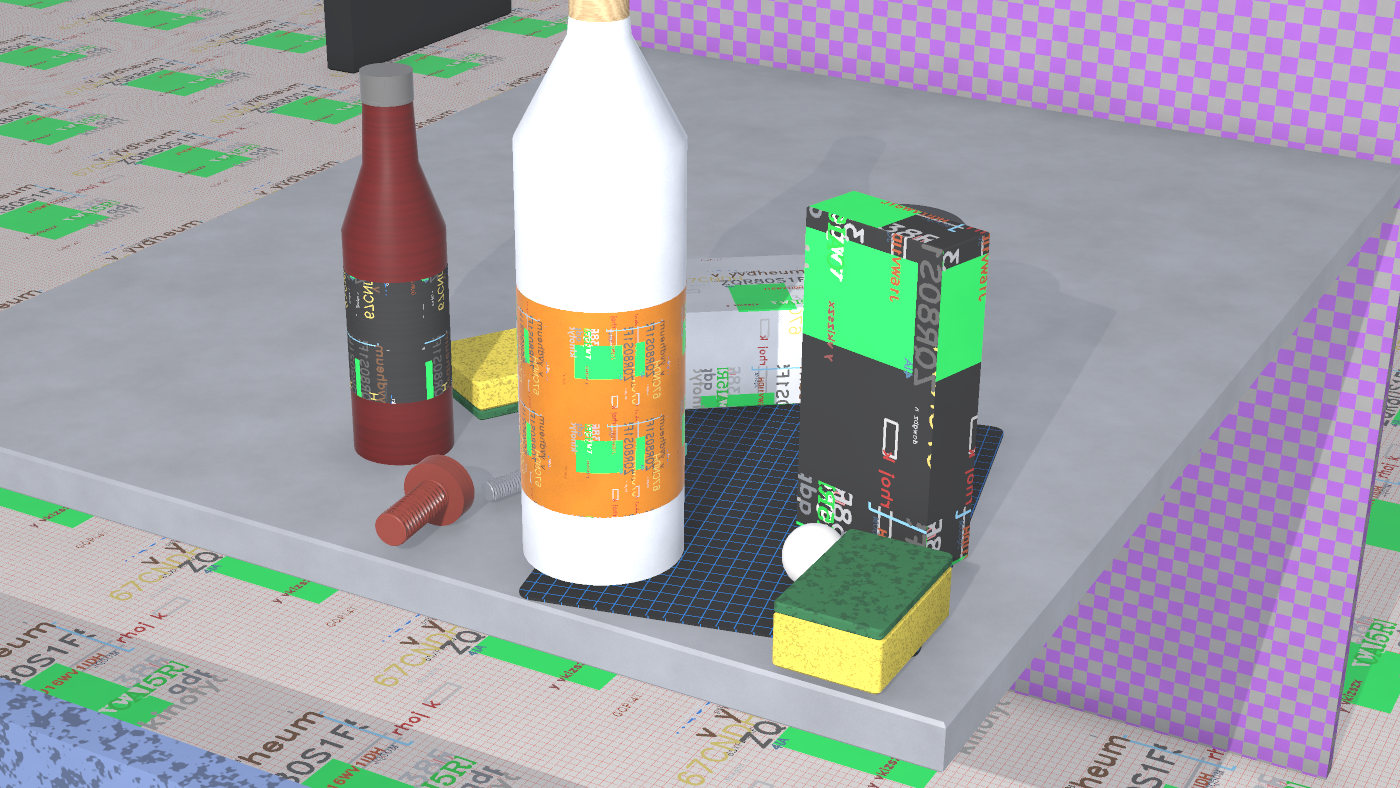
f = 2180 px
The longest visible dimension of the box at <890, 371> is 0.178 m.
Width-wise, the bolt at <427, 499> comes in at 0.032 m.
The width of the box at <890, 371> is 0.099 m.
